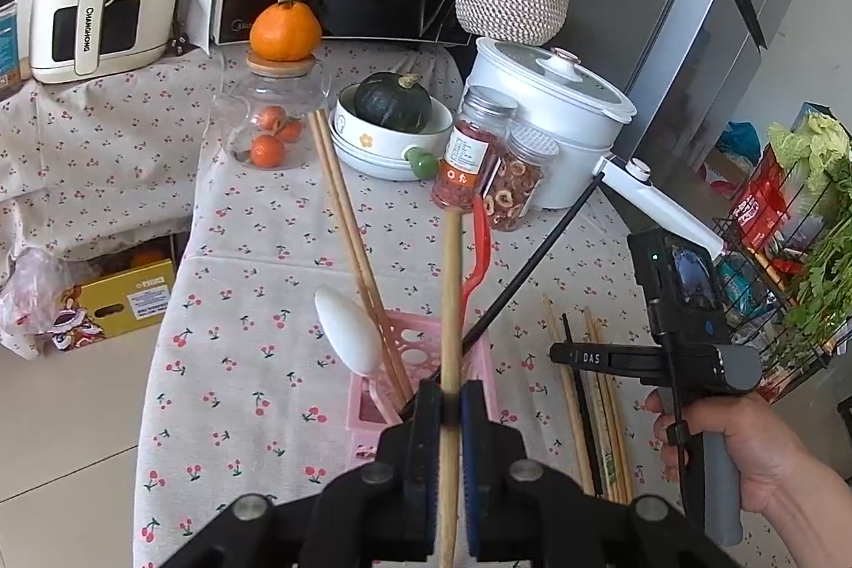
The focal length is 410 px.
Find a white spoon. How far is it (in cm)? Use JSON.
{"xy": [347, 325], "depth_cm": 17.9}
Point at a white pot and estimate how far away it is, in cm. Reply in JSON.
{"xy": [564, 98], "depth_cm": 40.5}
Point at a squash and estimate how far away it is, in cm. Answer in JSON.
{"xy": [391, 101], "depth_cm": 43.3}
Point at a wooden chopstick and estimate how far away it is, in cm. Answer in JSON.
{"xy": [454, 224], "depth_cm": 14.8}
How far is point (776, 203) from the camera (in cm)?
44.5
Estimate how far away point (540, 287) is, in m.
0.438
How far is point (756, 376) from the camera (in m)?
0.203
